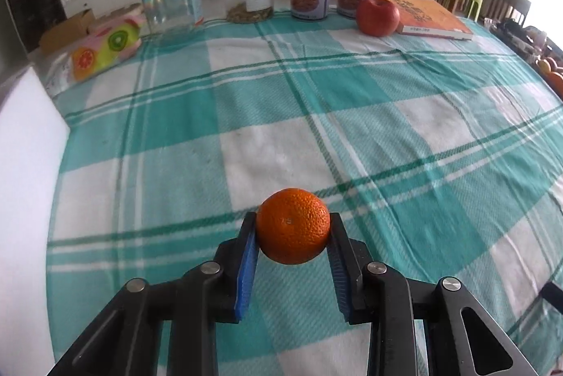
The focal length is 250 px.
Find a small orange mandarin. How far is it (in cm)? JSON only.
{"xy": [293, 226], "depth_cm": 10.0}
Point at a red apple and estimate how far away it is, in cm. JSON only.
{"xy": [377, 17], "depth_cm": 31.0}
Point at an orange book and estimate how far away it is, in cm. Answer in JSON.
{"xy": [429, 17], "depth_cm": 37.4}
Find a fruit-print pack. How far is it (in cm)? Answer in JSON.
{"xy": [104, 46], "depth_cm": 26.7}
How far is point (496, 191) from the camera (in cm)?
18.2
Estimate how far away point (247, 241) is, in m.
0.090
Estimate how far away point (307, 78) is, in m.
0.265
